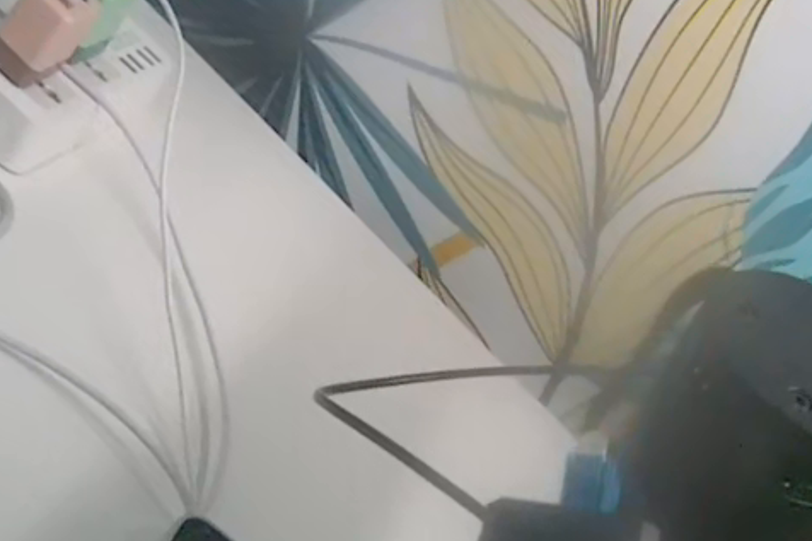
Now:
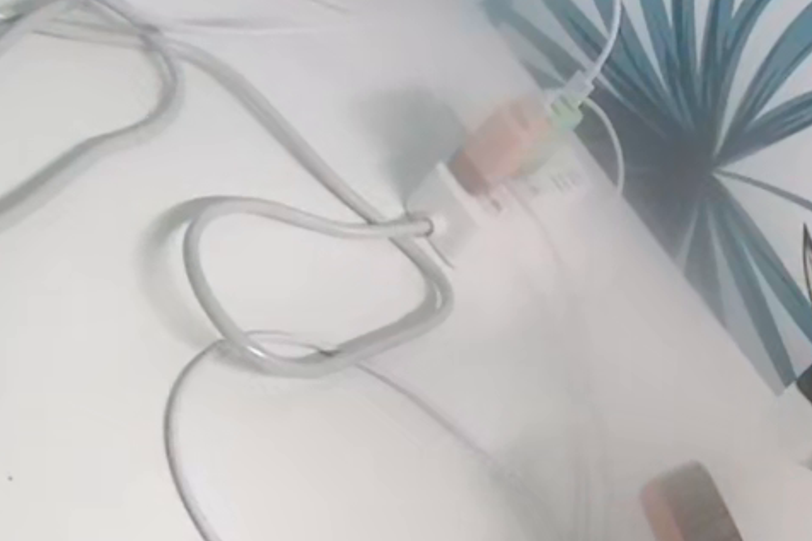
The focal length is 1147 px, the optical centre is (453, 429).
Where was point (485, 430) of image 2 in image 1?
[69, 354]
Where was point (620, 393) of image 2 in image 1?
[229, 285]
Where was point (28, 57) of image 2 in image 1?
out of view
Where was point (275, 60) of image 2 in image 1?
out of view
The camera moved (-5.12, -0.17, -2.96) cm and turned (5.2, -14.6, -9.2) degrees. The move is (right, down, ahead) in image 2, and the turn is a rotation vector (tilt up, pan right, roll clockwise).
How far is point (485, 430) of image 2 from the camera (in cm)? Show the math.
Same point in image 1: (69, 354)
Lens distortion: small
With the camera's turn undone = (69, 354) rotated by (-5.2, 14.6, 9.2) degrees = (382, 425)
Parallax in x = 382 − 485 = -103 px
Pixels from centre = 382 − 453 = -71 px
Depth = (focal length × move right − pixels from centre × move ahead) ÷ parallax = (1147 × (-5.12) − (-71) × (-2.96)) ÷ (-103) = (-5872.64 − 210.16) ÷ (-103) = -6082.8 ÷ (-103) = 59.1 cm
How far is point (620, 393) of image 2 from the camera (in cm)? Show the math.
Same point in image 1: (229, 285)
Lens distortion: small, but non-square pixels can throw off triangulation
Estimated depth ≈ 70.0 cm
